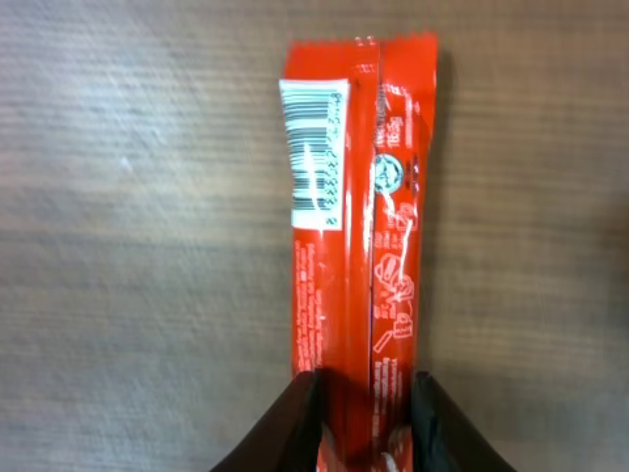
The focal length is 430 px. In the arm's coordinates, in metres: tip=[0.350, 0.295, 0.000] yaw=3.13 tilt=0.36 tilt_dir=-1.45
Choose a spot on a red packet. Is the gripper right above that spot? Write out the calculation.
Red packet: pixel (359, 84)
Going straight down, the gripper lands at: (364, 391)
Error right in the picture ≈ -0.002 m
Error up in the picture ≈ 0.066 m
Picture right, in the arm's axes = (cos(yaw), sin(yaw)) = (cos(3.13), sin(3.13)) = (-1.000, 0.012)
Picture up, in the arm's axes = (-sin(yaw), cos(yaw)) = (-0.012, -1.000)
Move = error right · picture right + error up · picture up = -0.002 · (-1.000, 0.012) + 0.066 · (-0.012, -1.000) = (0.001, -0.066) m
Goal = tip + move = (0.350, 0.295) + (0.001, -0.066) = (0.351, 0.229) m
Distance to move = √(0.001² + (-0.066)²) = 0.066 m
Lined up (within 0.02 m)? 0.066 ≥ 0.02, so no
